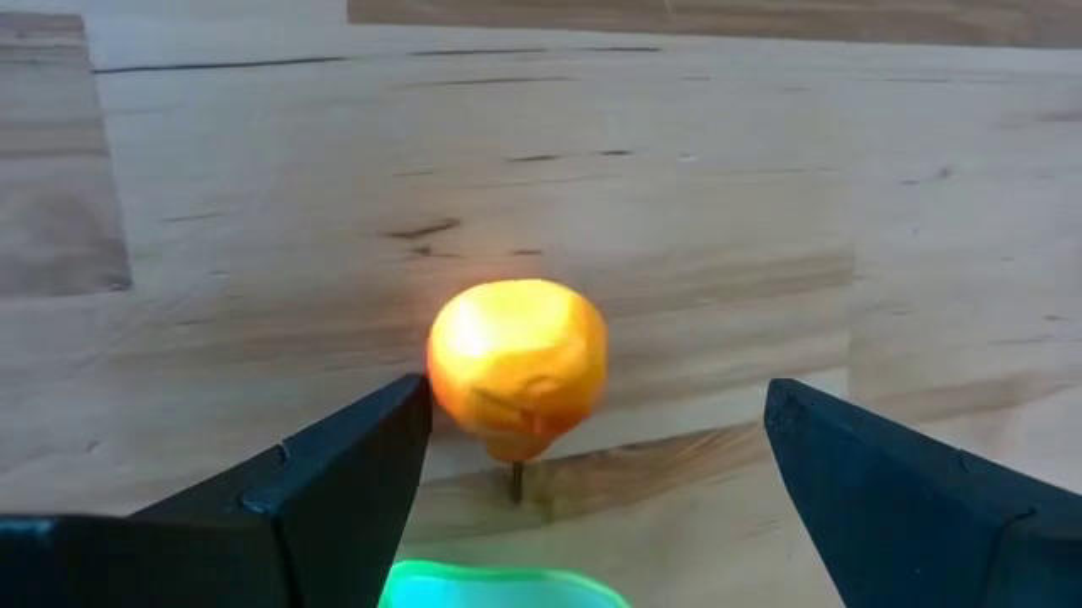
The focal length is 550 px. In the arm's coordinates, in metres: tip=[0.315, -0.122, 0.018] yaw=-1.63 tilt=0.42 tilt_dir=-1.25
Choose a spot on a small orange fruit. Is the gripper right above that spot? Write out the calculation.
Small orange fruit: pixel (514, 372)
Going straight down, the gripper lands at: (579, 392)
Gap right in the picture ≈ -0.021 m
Gap up in the picture ≈ 0.014 m
Picture right, in the arm's axes = (cos(yaw), sin(yaw)) = (cos(-1.63), sin(-1.63)) = (-0.059, -0.998)
Picture up, in the arm's axes = (-sin(yaw), cos(yaw)) = (0.998, -0.059)
Move = gap right × picture right + gap up × picture up = -0.021 × (-0.059, -0.998) + 0.014 × (0.998, -0.059) = (0.015, 0.020) m
New position = tip + move = (0.315, -0.122) + (0.015, 0.020) = (0.330, -0.102) m
Length of the move = √(0.015² + 0.020²) = 0.025 m
Lined up (within 0.02 m)? 0.025 ≥ 0.02, so no
